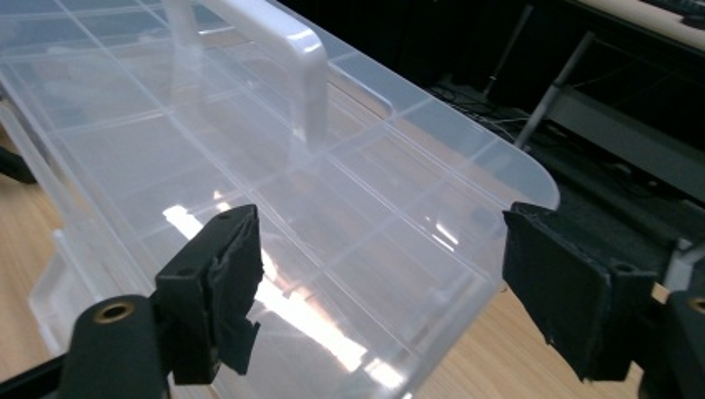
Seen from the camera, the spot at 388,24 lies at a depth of 1500mm.
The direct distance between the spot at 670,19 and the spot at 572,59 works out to 377mm.
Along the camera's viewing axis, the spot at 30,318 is 254mm out.
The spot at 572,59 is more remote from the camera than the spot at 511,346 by 1025mm.
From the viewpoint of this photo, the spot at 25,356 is 238mm away.
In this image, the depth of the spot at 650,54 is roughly 819mm.
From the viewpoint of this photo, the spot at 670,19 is 963mm away.
